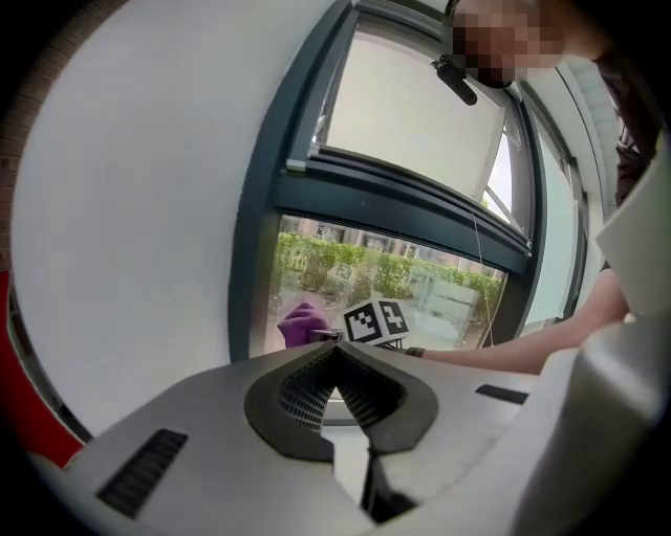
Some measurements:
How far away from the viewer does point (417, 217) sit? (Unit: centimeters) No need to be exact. 27 centimeters
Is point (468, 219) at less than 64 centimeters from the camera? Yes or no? yes
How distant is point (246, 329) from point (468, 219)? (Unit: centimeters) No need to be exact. 47 centimeters
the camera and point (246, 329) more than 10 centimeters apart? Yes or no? yes
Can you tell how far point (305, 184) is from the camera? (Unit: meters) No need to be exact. 0.24 meters
